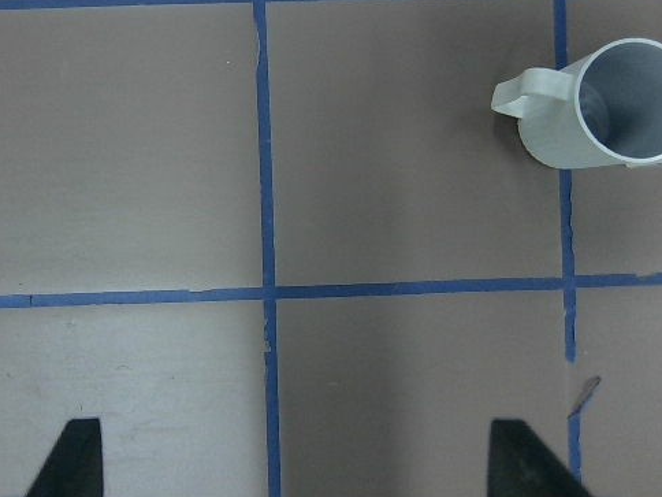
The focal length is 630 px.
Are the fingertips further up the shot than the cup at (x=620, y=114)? No
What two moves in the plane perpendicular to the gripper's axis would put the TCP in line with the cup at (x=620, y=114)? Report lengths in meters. Right 0.275 m and up 0.091 m
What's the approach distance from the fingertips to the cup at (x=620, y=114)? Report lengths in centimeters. About 34.0 cm
